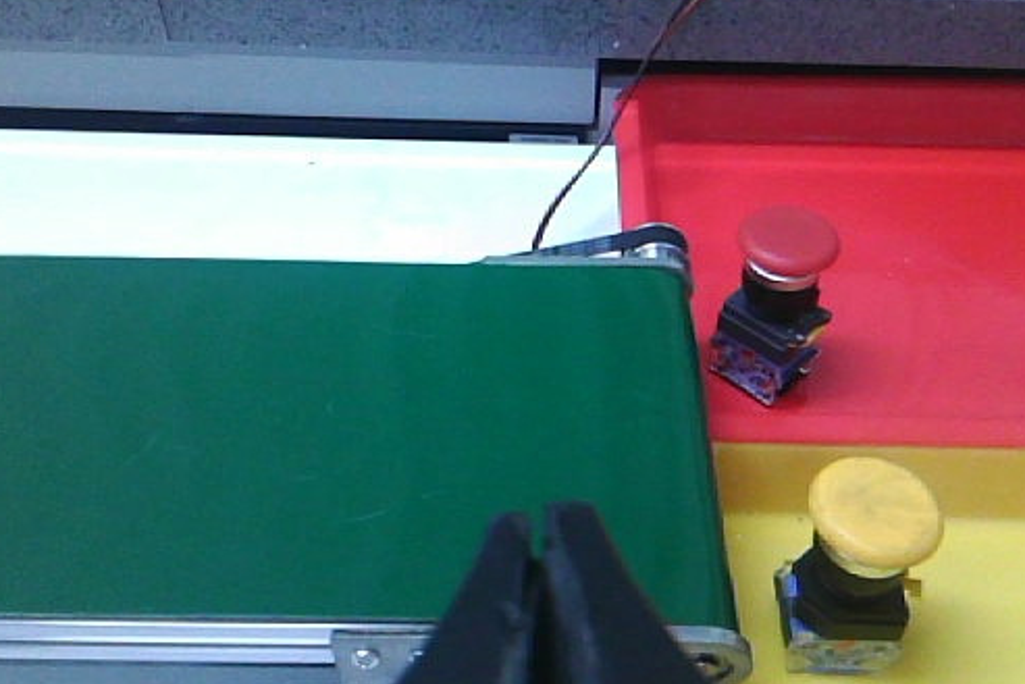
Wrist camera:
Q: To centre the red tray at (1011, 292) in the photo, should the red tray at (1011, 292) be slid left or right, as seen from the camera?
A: left
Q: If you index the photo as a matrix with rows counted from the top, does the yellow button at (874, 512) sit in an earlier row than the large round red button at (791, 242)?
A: no
